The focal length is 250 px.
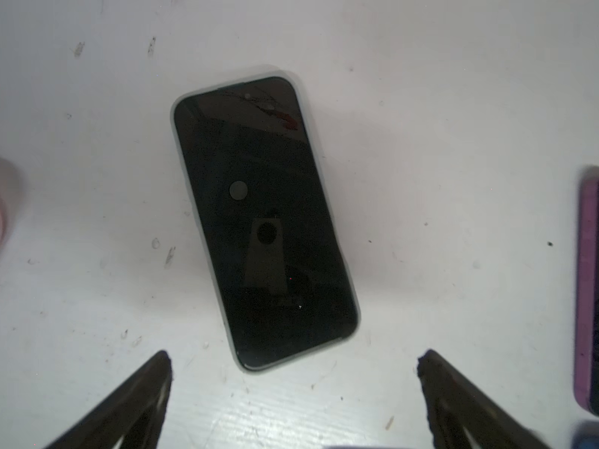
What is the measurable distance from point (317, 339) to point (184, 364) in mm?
75

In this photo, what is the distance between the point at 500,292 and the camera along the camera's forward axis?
6.62 inches

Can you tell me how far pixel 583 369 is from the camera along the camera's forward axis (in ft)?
0.55

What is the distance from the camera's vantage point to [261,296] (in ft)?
0.45

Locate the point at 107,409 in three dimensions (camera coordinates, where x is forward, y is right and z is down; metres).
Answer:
(0.066, -0.051, 0.046)

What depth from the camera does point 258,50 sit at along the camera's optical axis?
0.15 metres

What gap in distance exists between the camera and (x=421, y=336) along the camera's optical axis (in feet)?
0.52

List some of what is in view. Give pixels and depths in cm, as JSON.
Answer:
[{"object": "dark-screened phone", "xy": [265, 222], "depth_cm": 13.9}]

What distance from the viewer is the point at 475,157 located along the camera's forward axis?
17.1 centimetres

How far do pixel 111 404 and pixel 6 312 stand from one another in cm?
11.9

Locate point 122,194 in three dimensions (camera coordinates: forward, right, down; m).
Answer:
(0.140, -0.100, -0.016)

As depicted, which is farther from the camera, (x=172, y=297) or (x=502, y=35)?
(x=502, y=35)

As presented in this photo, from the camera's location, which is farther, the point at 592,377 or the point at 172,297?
the point at 592,377

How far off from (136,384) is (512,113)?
0.821ft

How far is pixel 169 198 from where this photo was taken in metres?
0.14

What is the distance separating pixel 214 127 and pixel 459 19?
18.3 centimetres

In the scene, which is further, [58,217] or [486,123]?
[486,123]

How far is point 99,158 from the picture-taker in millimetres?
139
